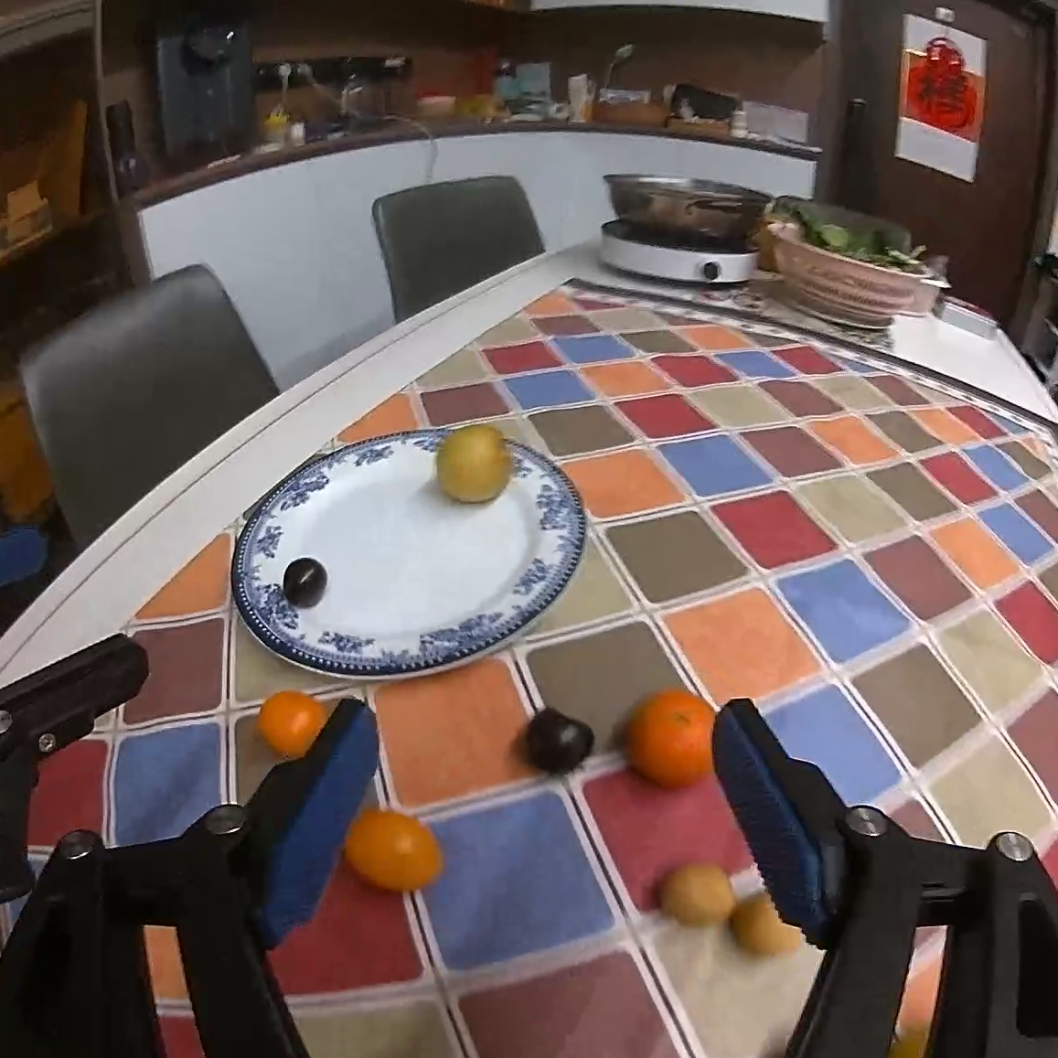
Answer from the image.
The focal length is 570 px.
In a copy of this image mirrored left-to-right, is the dark plum to the left or right of the yellow fruit @ (474, 464)?
Right.
Dragging the dark plum to the left in the image: away from the centre or toward the centre?
Away from the centre.
